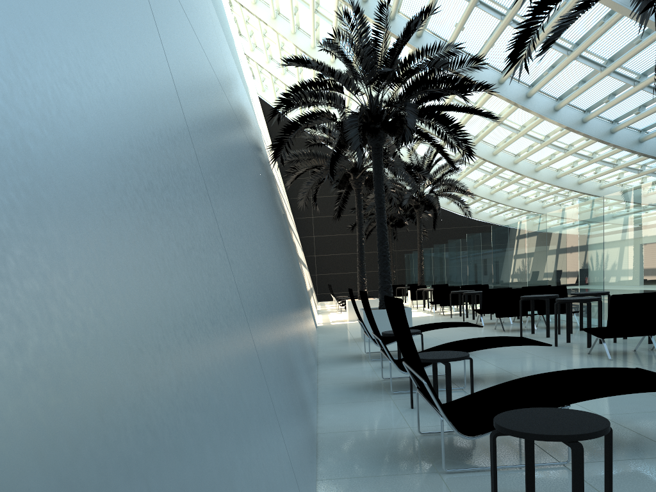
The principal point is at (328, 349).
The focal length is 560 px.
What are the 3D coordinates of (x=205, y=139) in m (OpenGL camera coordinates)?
(-0.66, 1.14, -3.04)

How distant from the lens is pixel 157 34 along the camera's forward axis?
95.4 inches

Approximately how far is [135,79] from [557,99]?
18.7 meters

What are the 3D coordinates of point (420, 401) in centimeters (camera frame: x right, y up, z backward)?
(95, -54, -575)

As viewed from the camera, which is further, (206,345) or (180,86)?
(180,86)

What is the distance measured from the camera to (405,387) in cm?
656

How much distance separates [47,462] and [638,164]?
24175 millimetres

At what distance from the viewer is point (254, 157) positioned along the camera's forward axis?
7702 millimetres

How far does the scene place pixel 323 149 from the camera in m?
35.4

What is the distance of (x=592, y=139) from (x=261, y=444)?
19038 mm

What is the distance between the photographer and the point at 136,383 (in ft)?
3.34

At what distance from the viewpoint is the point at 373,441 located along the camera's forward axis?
4449 millimetres

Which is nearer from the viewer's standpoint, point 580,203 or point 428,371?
point 428,371

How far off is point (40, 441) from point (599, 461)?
148 inches

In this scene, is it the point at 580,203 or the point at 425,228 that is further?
the point at 425,228

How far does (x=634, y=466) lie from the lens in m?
3.56

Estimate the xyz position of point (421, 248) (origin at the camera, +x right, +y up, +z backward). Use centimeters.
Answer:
(419, 451, -2491)

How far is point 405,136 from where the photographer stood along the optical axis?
32.4ft

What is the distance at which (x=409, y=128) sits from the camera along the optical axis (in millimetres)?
9888

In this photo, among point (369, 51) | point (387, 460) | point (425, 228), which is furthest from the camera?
point (425, 228)

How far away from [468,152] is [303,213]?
83.6 ft

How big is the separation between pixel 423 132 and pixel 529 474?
35.0ft

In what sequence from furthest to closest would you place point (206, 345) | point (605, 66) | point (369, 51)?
point (605, 66)
point (369, 51)
point (206, 345)
